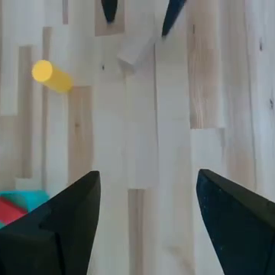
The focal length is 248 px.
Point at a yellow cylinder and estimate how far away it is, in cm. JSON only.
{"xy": [52, 76], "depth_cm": 31.9}
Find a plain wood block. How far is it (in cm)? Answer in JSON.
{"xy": [136, 50], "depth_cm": 35.8}
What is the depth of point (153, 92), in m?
0.35
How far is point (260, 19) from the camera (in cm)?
32.4
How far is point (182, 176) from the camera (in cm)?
33.1
